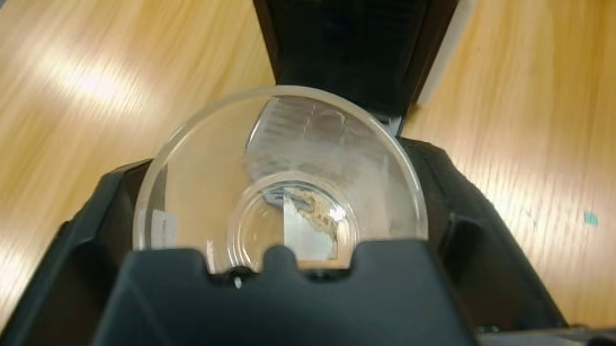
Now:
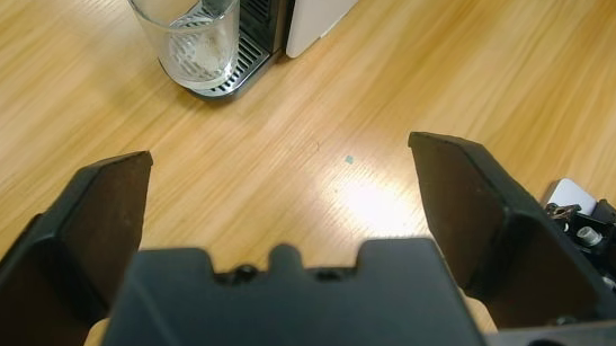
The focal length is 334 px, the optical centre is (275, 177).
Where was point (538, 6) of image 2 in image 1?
out of view
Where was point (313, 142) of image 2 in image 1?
[518, 215]
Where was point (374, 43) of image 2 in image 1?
[520, 35]
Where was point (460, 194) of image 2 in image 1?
on the gripper
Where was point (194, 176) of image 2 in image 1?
hidden
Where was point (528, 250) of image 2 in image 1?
on the gripper
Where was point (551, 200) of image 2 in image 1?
out of view
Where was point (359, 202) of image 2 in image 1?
out of view
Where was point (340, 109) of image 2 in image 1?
[530, 148]
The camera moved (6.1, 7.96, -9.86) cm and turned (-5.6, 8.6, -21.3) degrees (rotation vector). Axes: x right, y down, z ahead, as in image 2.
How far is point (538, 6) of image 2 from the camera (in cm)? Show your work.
Match in image 1: out of view, so can't triangulate
Depth ≈ 38.1 cm
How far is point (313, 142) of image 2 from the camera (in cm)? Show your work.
Match in image 1: (518, 215)
Lens distortion: small
Without the rotation = (518, 215) rotated by (5.6, -8.6, 21.3) degrees = (425, 249)
Shift in x = 425 − 313 = 112 px
Pixels from centre = 425 − 275 = 150 px
Depth = (focal length × move right − pixels from centre × move ahead) ÷ shift = (334 × 6.1 − 150 × (-9.86)) ÷ 112 = (2037.4 − (-1479)) ÷ 112 = 3516.4 ÷ 112 = 31.4 cm
